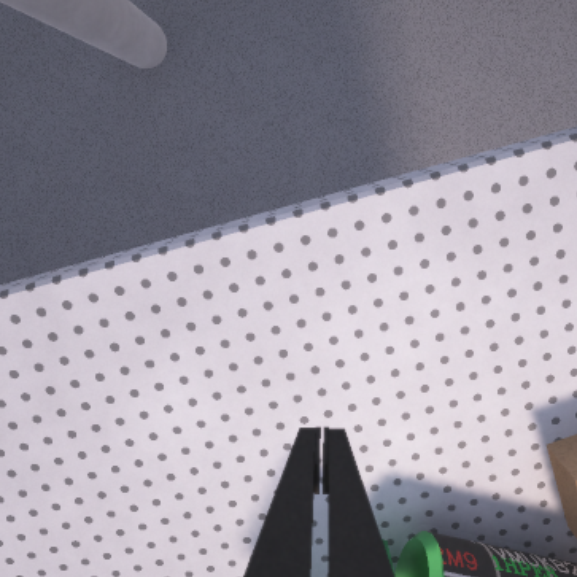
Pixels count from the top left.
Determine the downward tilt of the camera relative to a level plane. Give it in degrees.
75
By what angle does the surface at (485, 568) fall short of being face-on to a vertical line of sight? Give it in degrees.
76
